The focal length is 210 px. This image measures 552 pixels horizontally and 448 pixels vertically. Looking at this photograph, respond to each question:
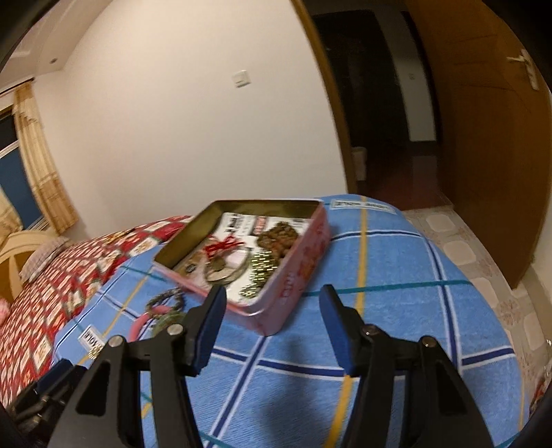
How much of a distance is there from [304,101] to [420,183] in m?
1.271

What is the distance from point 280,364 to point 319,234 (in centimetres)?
13.7

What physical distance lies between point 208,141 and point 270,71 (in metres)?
0.607

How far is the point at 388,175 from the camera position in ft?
5.784

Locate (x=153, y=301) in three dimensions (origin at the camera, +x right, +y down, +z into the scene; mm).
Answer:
(-156, 90, 244)

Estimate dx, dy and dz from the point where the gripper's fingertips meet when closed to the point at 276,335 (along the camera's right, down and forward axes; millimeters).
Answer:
(5, 52, 43)

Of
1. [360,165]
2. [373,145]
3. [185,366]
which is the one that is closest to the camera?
[185,366]

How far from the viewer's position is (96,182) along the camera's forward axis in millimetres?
1699

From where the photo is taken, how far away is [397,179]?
166.0cm

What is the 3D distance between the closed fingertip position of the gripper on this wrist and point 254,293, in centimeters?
9.2

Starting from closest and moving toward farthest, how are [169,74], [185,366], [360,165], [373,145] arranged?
[185,366]
[169,74]
[360,165]
[373,145]

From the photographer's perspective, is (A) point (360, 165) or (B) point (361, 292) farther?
(A) point (360, 165)

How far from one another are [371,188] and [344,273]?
67.23 inches

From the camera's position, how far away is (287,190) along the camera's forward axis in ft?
4.461

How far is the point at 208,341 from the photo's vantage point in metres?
0.080

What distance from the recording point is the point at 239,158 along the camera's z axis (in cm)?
129.5

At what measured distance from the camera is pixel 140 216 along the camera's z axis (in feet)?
5.961

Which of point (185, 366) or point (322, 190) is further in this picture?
point (322, 190)

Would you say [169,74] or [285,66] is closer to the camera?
[285,66]

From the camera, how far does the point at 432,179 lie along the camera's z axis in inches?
58.43

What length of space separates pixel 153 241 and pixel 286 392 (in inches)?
19.23

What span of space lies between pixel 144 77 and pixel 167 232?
1416 millimetres

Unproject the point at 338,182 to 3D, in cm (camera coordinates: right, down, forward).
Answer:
(43.7, -33.4, 125.1)

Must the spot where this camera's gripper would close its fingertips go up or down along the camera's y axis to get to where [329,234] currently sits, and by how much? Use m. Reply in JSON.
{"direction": "up", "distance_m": 0.038}

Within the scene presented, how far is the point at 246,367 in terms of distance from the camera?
0.494 feet

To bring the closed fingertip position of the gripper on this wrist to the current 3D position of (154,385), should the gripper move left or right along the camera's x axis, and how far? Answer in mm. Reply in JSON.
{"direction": "left", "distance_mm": 37}

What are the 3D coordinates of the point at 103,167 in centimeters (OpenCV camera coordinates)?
(-167.3, -68.4, 155.7)
